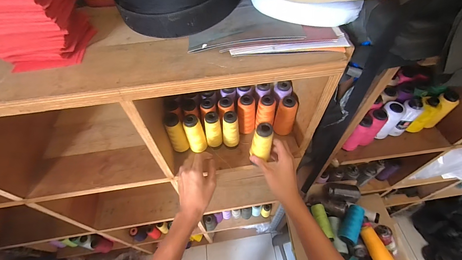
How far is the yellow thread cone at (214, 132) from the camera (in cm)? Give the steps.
Edge pixels: (210, 111), (215, 148)
True size ~ 8.9 cm
Size in the image = sqrt((215 - 210)**2 + (148 - 111)**2) = 37 px
Focal length ~ 220 px
Distance from the camera = focal length * true size / size in the image = 220 * 8.9 / 37 = 52.9 cm
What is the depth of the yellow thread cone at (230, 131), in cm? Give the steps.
Edge pixels: (230, 110), (231, 148)
True size ~ 9.1 cm
Size in the image = sqrt((231 - 230)**2 + (148 - 110)**2) = 38 px
Distance from the camera = focal length * true size / size in the image = 220 * 9.1 / 38 = 52.7 cm
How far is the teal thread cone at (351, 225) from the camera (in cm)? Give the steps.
Edge pixels: (356, 204), (345, 243)
True size ~ 12.2 cm
Size in the image = sqrt((356 - 345)**2 + (243 - 204)**2) = 41 px
Distance from the camera = focal length * true size / size in the image = 220 * 12.2 / 41 = 65.5 cm
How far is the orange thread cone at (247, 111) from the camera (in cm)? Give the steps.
Edge pixels: (246, 94), (246, 134)
True size ~ 10.1 cm
Size in the image = 134 - 94 = 40 px
Distance from the camera = focal length * true size / size in the image = 220 * 10.1 / 40 = 55.5 cm
